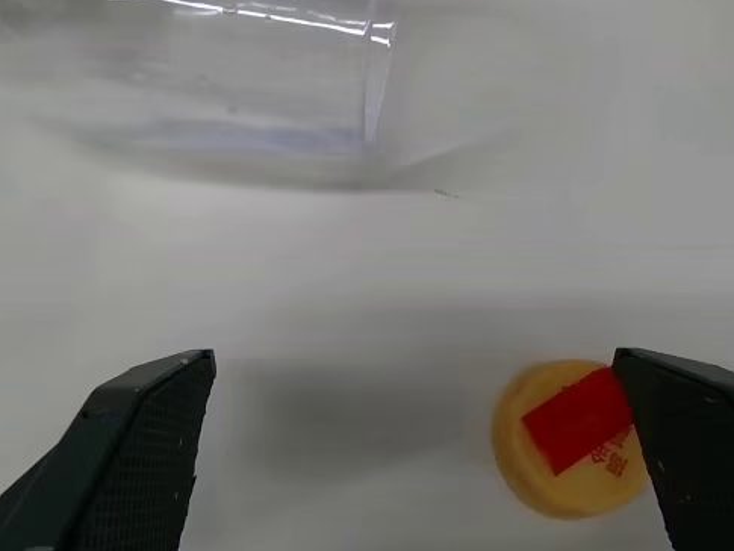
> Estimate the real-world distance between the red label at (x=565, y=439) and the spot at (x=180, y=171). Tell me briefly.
roughly 10 cm
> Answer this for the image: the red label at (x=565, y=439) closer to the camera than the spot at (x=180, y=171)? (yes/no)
Yes
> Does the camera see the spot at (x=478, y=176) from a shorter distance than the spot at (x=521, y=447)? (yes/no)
No
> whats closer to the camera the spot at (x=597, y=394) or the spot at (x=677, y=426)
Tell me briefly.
Looks like the spot at (x=677, y=426).
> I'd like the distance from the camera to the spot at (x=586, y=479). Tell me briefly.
Maybe 11 cm.
